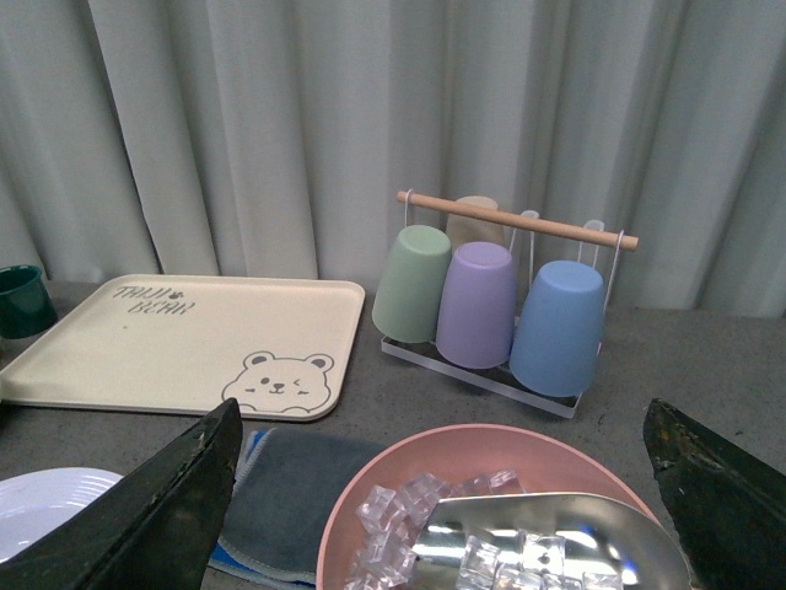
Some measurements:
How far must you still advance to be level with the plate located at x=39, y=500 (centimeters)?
17.8cm.
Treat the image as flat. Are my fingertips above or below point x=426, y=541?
Above.
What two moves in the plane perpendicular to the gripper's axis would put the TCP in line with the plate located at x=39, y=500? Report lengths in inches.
Left 11.5in and down 10.3in.
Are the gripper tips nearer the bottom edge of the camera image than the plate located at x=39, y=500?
No.
